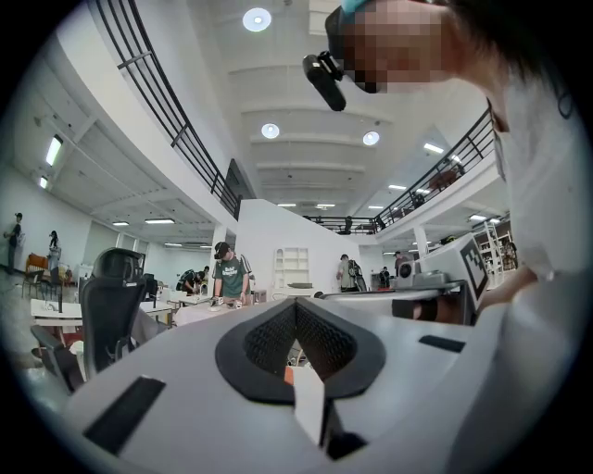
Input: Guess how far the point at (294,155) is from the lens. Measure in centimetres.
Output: Somewhere near 523.8 cm.
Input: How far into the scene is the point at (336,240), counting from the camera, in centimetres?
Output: That's 443.5 cm.
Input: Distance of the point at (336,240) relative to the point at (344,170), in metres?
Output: Best guess: 3.630 m.
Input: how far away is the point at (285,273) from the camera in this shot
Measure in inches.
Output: Depth: 150.0 in.
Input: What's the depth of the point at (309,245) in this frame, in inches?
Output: Close to 166.6 in.
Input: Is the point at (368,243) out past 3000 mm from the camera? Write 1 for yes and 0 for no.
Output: 1
